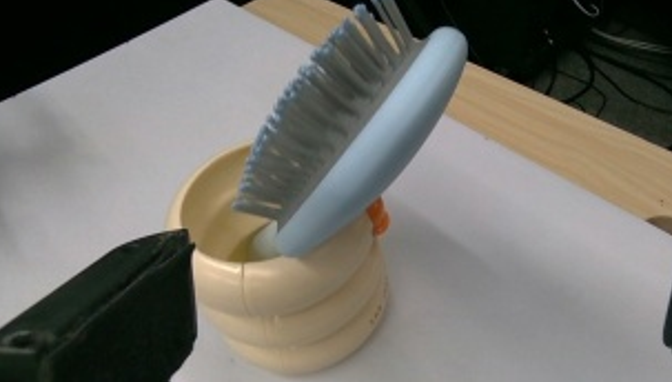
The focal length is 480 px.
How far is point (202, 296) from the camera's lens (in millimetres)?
215

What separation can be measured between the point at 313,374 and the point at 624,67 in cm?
158.4

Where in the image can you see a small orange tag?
(380,216)

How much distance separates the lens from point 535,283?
0.919 ft

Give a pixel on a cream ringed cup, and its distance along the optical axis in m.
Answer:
(289, 285), 0.206 m

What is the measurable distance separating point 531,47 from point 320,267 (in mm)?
1398

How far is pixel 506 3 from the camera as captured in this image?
4.316 ft

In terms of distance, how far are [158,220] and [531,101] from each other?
330 mm

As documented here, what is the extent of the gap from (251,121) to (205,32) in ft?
0.601

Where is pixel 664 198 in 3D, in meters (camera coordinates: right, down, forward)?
(0.240, 0.005, 0.330)

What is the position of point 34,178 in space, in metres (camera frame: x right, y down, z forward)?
(-0.253, -0.010, 0.431)

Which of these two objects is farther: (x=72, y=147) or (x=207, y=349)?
(x=72, y=147)

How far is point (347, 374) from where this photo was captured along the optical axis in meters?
0.265

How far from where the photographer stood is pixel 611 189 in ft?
1.133

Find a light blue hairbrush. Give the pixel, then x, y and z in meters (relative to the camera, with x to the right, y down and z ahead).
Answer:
[360,132], at (0.008, -0.017, 0.144)

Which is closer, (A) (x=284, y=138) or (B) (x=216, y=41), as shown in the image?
(A) (x=284, y=138)

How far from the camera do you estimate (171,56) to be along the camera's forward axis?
21.06 inches

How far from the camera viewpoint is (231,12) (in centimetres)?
58.2

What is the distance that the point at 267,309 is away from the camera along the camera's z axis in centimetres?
21.2

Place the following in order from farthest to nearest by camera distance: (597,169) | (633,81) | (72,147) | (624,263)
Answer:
(633,81)
(72,147)
(597,169)
(624,263)
